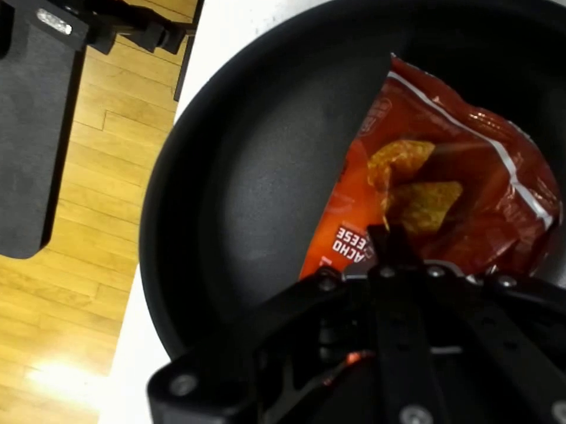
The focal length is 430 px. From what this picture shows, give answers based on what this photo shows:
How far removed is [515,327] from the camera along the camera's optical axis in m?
0.092

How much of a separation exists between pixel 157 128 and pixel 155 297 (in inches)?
40.81

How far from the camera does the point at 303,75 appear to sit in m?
0.228

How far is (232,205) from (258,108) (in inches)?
2.53

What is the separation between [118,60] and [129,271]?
2.122 ft

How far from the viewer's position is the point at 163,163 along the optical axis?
0.723 ft

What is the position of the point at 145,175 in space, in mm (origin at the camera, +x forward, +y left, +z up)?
(1270, 392, 106)

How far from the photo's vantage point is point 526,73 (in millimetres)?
211

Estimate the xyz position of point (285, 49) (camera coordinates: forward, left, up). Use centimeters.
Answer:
(20.7, -0.1, 7.8)

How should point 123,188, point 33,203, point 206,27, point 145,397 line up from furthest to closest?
point 123,188, point 33,203, point 206,27, point 145,397

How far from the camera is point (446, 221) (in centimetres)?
16.2

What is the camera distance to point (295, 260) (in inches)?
10.92

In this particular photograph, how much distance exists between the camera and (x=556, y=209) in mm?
153

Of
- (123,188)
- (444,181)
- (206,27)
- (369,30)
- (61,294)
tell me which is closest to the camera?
(444,181)

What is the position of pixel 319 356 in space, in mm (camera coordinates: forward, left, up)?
(124, -11, -42)

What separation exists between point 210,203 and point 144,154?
3.453 feet

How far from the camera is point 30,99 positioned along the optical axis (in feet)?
1.004

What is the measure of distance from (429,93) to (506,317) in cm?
10.4

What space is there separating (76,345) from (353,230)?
1.604 m

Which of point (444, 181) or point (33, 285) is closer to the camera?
point (444, 181)

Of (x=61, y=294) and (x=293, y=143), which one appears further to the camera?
(x=61, y=294)

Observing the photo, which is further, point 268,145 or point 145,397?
point 268,145

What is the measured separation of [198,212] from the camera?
259 mm
